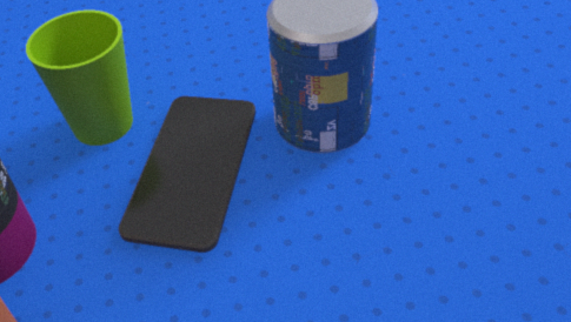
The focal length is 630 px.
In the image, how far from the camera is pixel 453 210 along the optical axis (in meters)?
0.445

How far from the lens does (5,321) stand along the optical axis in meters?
0.335

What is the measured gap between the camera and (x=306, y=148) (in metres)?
0.480

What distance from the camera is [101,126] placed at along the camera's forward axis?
48.4 centimetres

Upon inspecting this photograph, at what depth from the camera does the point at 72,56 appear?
1.623 ft

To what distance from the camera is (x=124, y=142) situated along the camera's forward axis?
0.502 meters

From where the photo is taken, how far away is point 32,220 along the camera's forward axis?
44.3 centimetres

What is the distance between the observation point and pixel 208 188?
0.455 m
